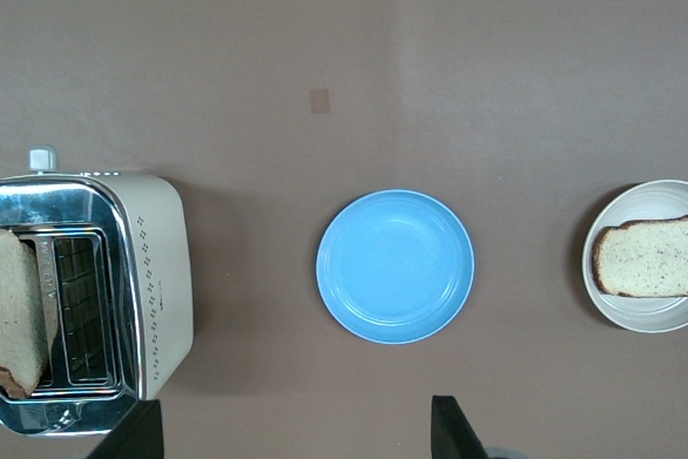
With the gripper as reference, the toaster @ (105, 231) sits to the left.
Centering the tool tip on the plate @ (393, 255) calls for a sideways translation of 9.3cm to the right.
To be level with the plate @ (393, 255), the gripper must still advance 42.3cm.
In the wrist camera image, the vertical offset of the toaster from the gripper's pointing line is 4.5cm up.
